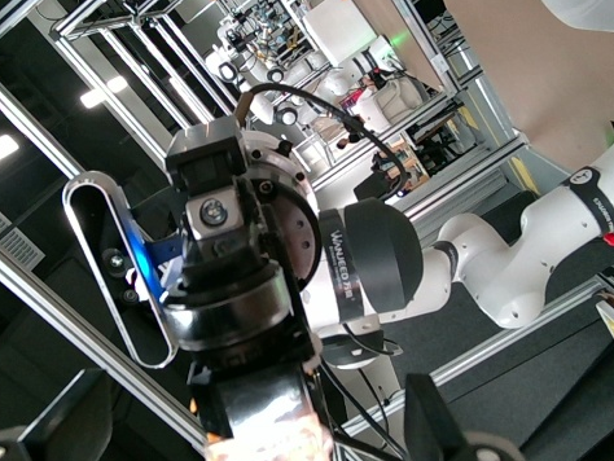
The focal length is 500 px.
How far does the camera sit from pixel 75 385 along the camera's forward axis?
0.14 meters

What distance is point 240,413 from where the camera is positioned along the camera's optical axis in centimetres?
22.6

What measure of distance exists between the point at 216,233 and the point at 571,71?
0.96 metres

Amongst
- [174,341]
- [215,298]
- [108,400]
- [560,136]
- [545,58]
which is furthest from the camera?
[560,136]

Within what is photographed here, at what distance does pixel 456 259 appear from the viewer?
0.95 m

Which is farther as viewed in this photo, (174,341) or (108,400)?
(174,341)

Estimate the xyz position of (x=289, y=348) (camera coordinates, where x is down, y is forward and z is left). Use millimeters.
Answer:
(54, 233, 8)

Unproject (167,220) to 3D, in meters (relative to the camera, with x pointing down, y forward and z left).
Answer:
(-0.006, 0.297, 0.083)

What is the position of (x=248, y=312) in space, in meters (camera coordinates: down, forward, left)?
(0.035, 0.218, 0.025)

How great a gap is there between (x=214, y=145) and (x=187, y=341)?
89 mm

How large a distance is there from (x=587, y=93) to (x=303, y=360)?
95.6 centimetres

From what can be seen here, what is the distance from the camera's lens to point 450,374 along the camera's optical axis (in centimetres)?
188.0

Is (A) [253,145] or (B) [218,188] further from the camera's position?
(A) [253,145]

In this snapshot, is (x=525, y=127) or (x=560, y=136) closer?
(x=560, y=136)

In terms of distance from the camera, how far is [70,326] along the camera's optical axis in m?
1.08

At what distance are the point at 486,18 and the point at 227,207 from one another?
1.15 m

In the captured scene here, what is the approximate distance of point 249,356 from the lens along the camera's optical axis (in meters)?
0.23

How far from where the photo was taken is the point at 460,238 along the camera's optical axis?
0.95 meters

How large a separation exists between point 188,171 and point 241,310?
68mm

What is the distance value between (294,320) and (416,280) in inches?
9.48

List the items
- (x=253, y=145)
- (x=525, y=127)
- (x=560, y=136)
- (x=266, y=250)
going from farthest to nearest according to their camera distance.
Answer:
(x=525, y=127)
(x=560, y=136)
(x=253, y=145)
(x=266, y=250)

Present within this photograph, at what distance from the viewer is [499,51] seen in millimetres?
1236

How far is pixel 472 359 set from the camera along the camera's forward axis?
6.108 feet
